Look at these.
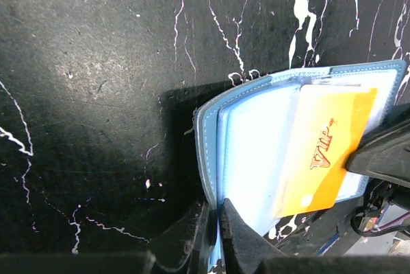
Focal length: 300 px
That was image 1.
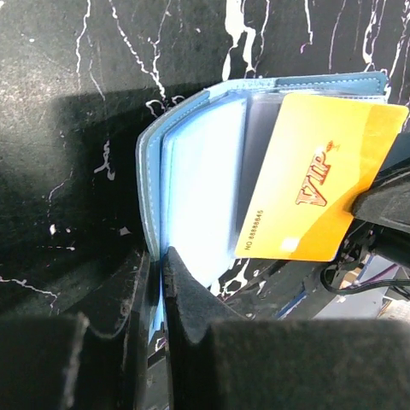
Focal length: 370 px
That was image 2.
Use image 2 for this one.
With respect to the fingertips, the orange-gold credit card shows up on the right side of the frame.
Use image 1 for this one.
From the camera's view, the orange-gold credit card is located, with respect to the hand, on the right.
